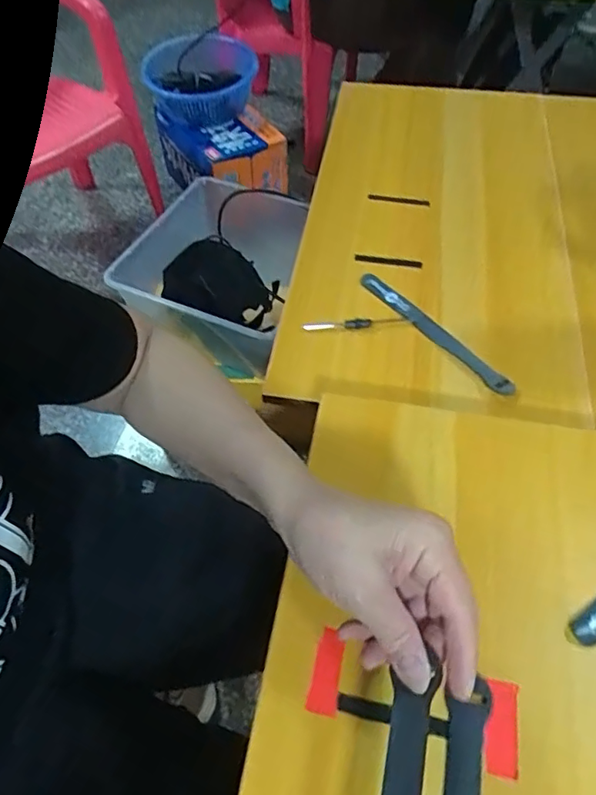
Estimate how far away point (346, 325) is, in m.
0.542
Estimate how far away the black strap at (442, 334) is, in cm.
53.8
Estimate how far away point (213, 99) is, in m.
1.292
